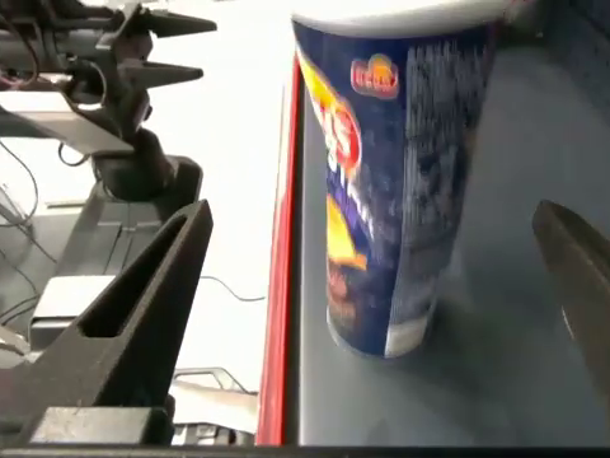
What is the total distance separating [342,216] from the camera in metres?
0.162

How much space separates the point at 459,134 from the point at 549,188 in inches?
9.97

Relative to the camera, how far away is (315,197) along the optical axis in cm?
34.2

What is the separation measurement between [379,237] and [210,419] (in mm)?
918

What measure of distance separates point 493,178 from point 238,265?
4.094 feet

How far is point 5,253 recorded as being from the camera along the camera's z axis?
163.8cm

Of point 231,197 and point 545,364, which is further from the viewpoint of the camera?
point 231,197

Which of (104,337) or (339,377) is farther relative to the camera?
(339,377)

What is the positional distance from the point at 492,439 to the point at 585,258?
0.168m

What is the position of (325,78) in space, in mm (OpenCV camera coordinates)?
(6, -41, 114)

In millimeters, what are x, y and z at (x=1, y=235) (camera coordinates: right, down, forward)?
(-1158, 27, 1685)

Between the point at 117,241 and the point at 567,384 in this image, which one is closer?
the point at 567,384

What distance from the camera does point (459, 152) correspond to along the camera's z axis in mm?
126

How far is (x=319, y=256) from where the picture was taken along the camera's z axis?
30.6cm

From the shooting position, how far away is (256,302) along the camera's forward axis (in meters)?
1.390

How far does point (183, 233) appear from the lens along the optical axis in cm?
10.9

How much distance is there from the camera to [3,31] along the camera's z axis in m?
0.425

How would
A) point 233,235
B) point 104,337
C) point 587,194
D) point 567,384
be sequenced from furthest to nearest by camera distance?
point 233,235
point 587,194
point 567,384
point 104,337

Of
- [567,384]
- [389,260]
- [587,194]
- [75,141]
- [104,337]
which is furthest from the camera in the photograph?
[75,141]

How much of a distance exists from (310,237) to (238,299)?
1.140 metres

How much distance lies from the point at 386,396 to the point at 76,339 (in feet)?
0.653

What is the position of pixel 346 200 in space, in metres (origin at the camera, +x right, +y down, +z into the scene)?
(0.015, -0.010, 0.152)

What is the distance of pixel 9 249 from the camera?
1.648 m
